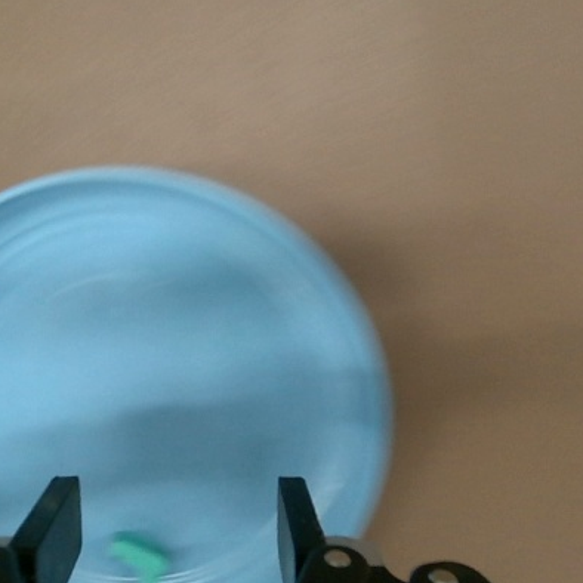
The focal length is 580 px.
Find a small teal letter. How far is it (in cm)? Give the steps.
Position in the image: (138, 557)
Endpoints: (120, 535), (161, 577)
Span in pixels = sqrt((161 - 120)^2 + (577 - 535)^2) = 59 px
Physical span: about 2.5 cm
Distance = focal length * physical span / span in pixels = 580 * 2.5 / 59 = 24.6 cm
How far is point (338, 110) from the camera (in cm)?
21.9
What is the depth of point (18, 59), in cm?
21.5
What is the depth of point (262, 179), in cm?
22.3
